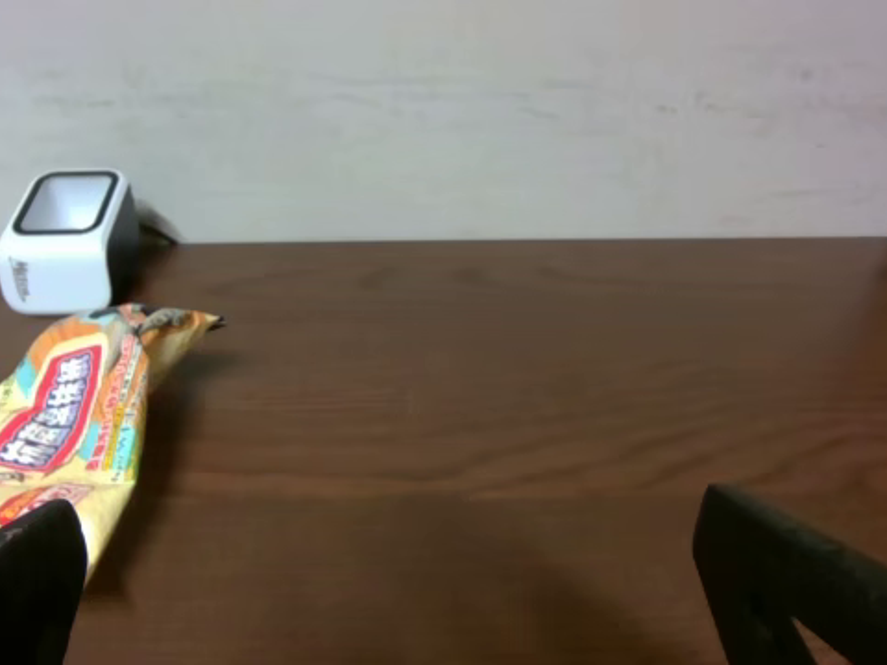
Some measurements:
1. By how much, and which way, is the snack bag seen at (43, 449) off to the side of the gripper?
17.0 centimetres to the left
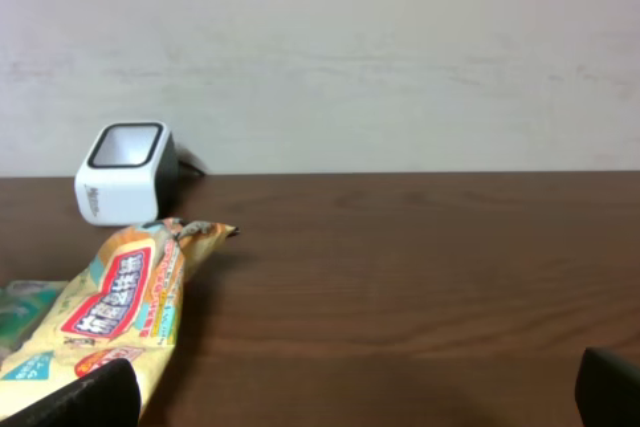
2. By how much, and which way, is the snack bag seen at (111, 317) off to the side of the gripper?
17.1 centimetres to the left
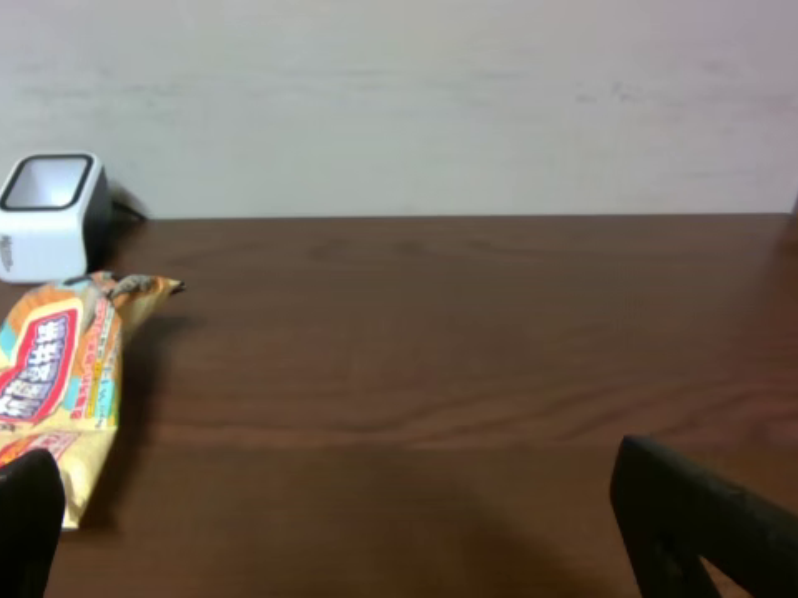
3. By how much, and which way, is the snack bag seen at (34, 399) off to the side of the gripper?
16.8 centimetres to the left
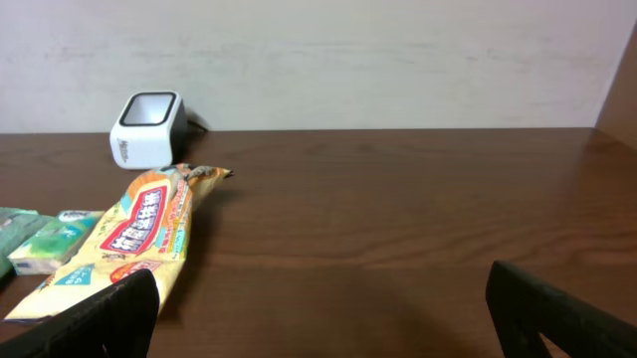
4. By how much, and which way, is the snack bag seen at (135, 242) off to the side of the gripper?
17.0 centimetres to the left
